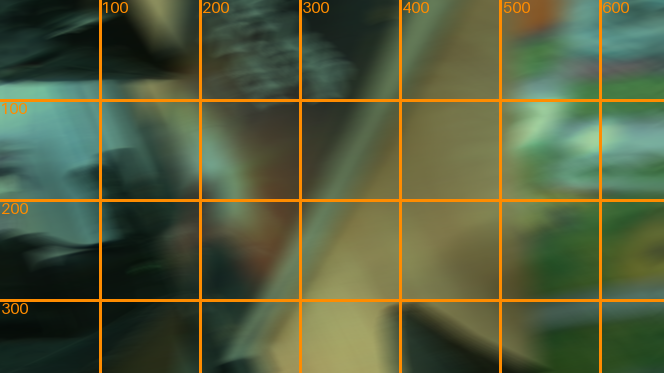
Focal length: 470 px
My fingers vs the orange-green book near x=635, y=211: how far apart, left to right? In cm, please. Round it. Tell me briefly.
7cm to the right.

